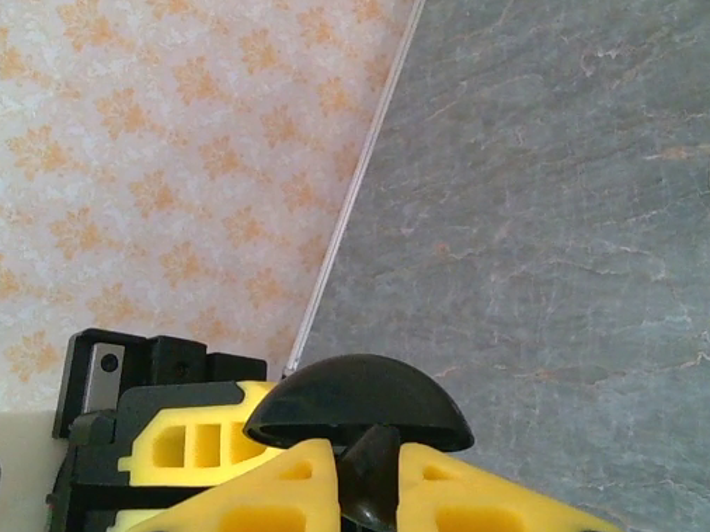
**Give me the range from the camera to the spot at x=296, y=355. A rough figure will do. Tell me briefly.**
The depth of the spot at x=296, y=355 is 76 centimetres.

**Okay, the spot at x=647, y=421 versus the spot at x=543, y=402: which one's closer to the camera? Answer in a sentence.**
Between the spot at x=543, y=402 and the spot at x=647, y=421, the nearer to the camera turns out to be the spot at x=647, y=421.

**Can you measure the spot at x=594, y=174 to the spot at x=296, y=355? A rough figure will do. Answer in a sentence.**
The direct distance between the spot at x=594, y=174 and the spot at x=296, y=355 works out to 45 centimetres.

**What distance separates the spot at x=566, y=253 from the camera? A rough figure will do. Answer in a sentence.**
In camera coordinates, the spot at x=566, y=253 has a depth of 48 centimetres.

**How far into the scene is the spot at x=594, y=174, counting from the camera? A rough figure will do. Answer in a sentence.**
In this image, the depth of the spot at x=594, y=174 is roughly 48 centimetres.

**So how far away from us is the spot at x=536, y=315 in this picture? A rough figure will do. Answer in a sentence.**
The spot at x=536, y=315 appears at a camera distance of 48 centimetres.

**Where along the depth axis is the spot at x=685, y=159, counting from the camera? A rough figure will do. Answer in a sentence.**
In this image, the depth of the spot at x=685, y=159 is roughly 42 centimetres.

